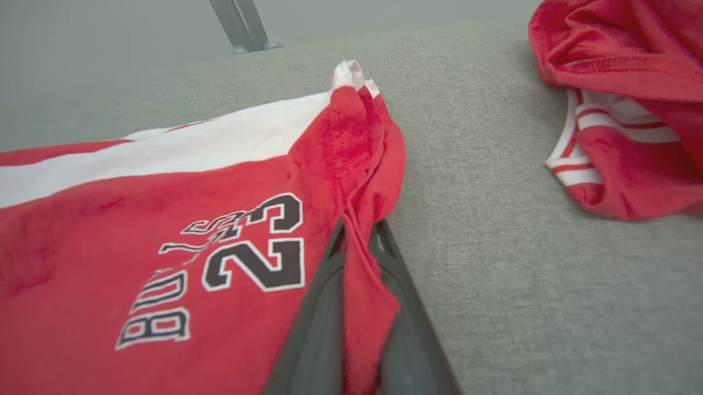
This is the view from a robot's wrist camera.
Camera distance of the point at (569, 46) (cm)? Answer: 13.8 centimetres
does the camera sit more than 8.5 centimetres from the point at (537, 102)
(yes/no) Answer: yes
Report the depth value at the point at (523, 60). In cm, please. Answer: 18.9 centimetres
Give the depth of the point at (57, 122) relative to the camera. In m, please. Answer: 0.229 metres
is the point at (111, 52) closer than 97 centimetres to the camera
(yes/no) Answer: yes
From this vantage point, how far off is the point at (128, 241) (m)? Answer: 0.118 metres
